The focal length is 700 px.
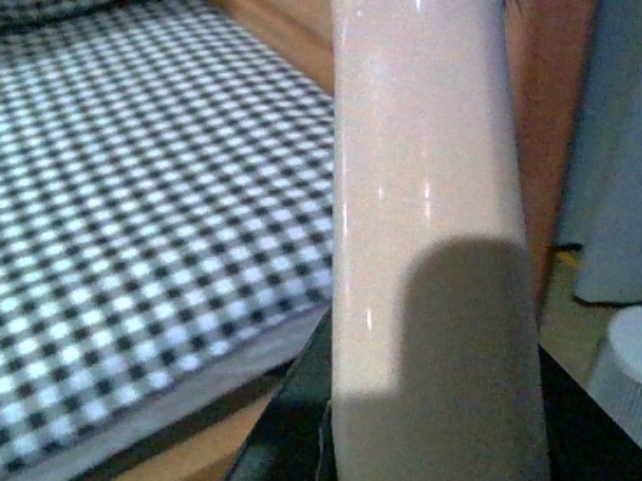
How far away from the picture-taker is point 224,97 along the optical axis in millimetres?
690

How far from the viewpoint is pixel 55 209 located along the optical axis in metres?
0.568

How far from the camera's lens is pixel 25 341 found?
47.2cm

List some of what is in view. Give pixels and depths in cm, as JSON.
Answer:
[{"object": "beige brush handle", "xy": [418, 100], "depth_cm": 8.1}]

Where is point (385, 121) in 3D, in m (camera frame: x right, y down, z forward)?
(0.008, -0.014, 0.081)

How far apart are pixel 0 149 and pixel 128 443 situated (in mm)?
334

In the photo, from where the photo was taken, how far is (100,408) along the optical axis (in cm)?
45.0

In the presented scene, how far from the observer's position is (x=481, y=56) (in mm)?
83

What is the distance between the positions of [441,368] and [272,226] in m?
0.456

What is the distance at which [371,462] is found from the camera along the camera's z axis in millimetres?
72

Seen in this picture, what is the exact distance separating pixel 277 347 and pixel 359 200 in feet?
1.367

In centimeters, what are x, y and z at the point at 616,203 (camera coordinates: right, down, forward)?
(37.6, -4.6, 86.5)

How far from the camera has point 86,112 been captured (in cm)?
69.0

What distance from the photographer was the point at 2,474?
43.1cm

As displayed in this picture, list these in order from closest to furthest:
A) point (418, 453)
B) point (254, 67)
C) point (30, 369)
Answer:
point (418, 453), point (30, 369), point (254, 67)

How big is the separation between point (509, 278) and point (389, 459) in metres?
0.023

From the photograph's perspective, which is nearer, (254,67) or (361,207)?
(361,207)

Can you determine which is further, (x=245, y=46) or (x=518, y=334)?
(x=245, y=46)
